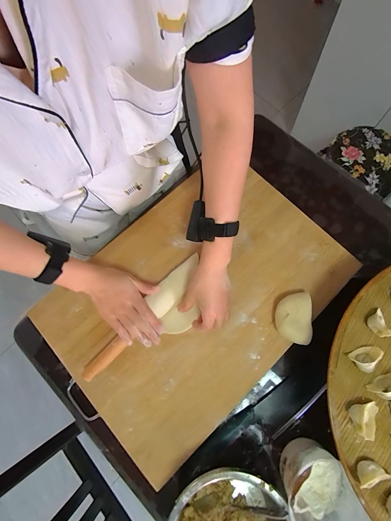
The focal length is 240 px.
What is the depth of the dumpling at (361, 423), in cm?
33.5
